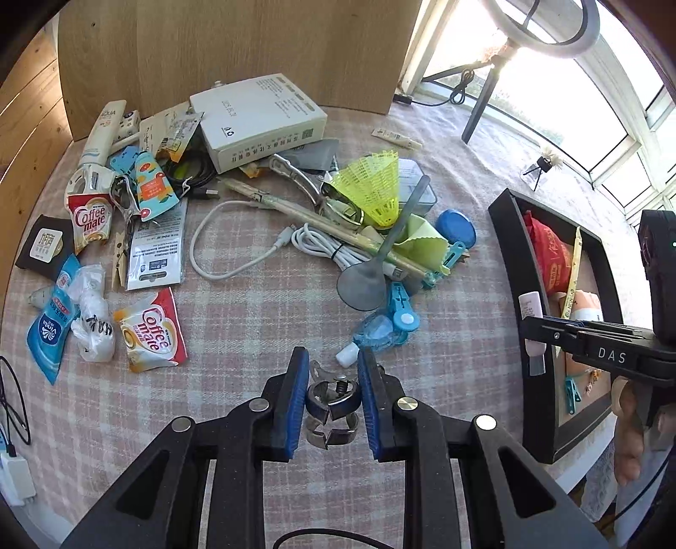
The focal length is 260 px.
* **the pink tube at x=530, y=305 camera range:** 17.4 cm.
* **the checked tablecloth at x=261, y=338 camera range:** 18.9 cm.
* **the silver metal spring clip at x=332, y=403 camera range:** 9.9 cm.
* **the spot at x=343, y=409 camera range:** 10.0 cm.
